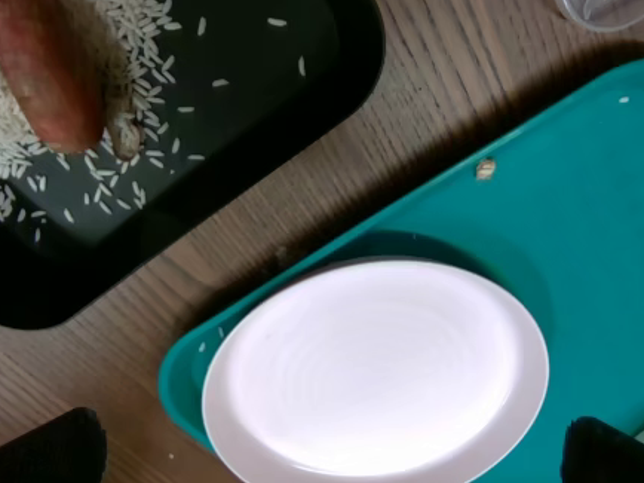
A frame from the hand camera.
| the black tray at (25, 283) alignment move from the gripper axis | Left 0.133 m; down 0.026 m |
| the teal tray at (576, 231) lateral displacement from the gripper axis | Right 0.122 m |
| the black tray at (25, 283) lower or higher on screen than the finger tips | Higher |
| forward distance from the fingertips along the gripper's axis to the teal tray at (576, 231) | 0.154 m |
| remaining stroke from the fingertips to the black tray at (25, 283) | 0.111 m |
